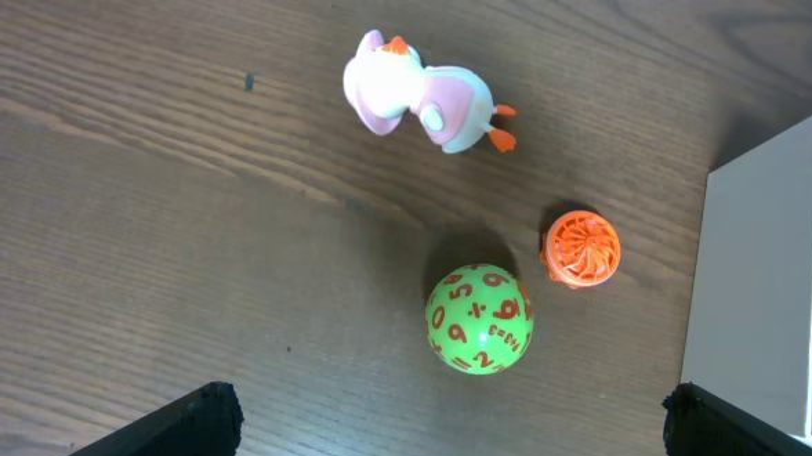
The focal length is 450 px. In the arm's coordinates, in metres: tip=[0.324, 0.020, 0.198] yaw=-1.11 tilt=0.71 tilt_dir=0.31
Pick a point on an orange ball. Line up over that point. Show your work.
Orange ball: pixel (583, 248)
Where the gripper would land: (403, 376)
Offset right in the picture ~ 0.116 m
Offset up in the picture ~ 0.084 m
Picture right, in the arm's axes = (cos(yaw), sin(yaw)) = (cos(-1.11), sin(-1.11)) = (0.445, -0.896)
Picture up, in the arm's axes = (-sin(yaw), cos(yaw)) = (0.896, 0.445)
Move = offset right * picture right + offset up * picture up = 0.116 * (0.445, -0.896) + 0.084 * (0.896, 0.445) = (0.127, -0.067) m
New position = tip + move = (0.324, 0.020) + (0.127, -0.067) = (0.451, -0.047) m
Distance to move = sqrt(0.127**2 + (-0.067)**2) = 0.144 m
Lined up before moving (within 0.02 m)? 0.144 >= 0.02, so no
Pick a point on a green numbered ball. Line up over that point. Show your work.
Green numbered ball: pixel (481, 321)
Where the gripper would land: (403, 376)
Offset right in the picture ~ 0.039 m
Offset up in the picture ~ 0.031 m
Picture right, in the arm's axes = (cos(yaw), sin(yaw)) = (cos(-1.11), sin(-1.11)) = (0.445, -0.896)
Picture up, in the arm's axes = (-sin(yaw), cos(yaw)) = (0.896, 0.445)
Move = offset right * picture right + offset up * picture up = 0.039 * (0.445, -0.896) + 0.031 * (0.896, 0.445) = (0.045, -0.021) m
New position = tip + move = (0.324, 0.020) + (0.045, -0.021) = (0.369, -0.001) m
Distance to move = sqrt(0.045**2 + (-0.021)**2) = 0.050 m
Lined up before moving (within 0.02 m)? 0.050 >= 0.02, so no
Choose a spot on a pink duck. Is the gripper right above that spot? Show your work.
Pink duck: pixel (413, 107)
Where the gripper would land: (403, 376)
Offset right in the picture ~ 0.000 m
Offset up in the picture ~ 0.174 m
Picture right, in the arm's axes = (cos(yaw), sin(yaw)) = (cos(-1.11), sin(-1.11)) = (0.445, -0.896)
Picture up, in the arm's axes = (-sin(yaw), cos(yaw)) = (0.896, 0.445)
Move = offset right * picture right + offset up * picture up = 0.000 * (0.445, -0.896) + 0.174 * (0.896, 0.445) = (0.156, 0.077) m
New position = tip + move = (0.324, 0.020) + (0.156, 0.077) = (0.480, 0.097) m
Distance to move = sqrt(0.156**2 + 0.077**2) = 0.174 m
Lined up (within 0.02 m)? 0.174 >= 0.02, so no
